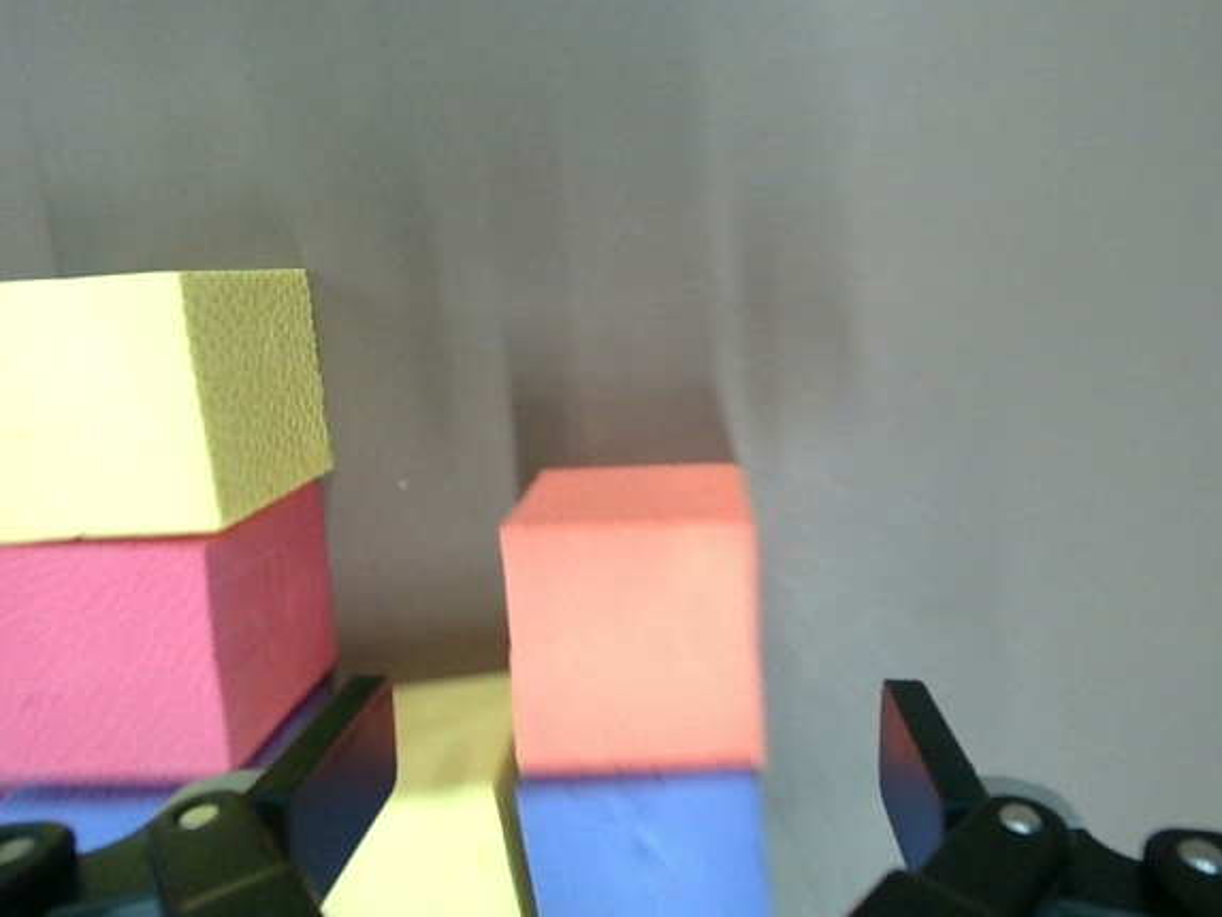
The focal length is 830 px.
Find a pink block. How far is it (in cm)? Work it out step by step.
Pixel: (154, 655)
Opposite edges: (150, 539), (175, 781)
Size in pixels = sqrt((175 - 150)^2 + (781 - 539)^2) = 243 px
Physical size: about 6.1 cm
Distance = focal length * physical size / size in pixels = 830 * 6.1 / 243 = 20.8 cm
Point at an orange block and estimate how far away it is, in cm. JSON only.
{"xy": [628, 559], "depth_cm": 18.3}
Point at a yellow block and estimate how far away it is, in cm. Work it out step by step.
Pixel: (158, 393)
Opposite edges: (155, 273), (168, 533)
Size in pixels = sqrt((168 - 155)^2 + (533 - 273)^2) = 260 px
Physical size: about 6.0 cm
Distance = focal length * physical size / size in pixels = 830 * 6.0 / 260 = 19.2 cm
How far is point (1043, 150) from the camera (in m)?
0.229
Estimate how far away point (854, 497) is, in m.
0.248
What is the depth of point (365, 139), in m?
0.232
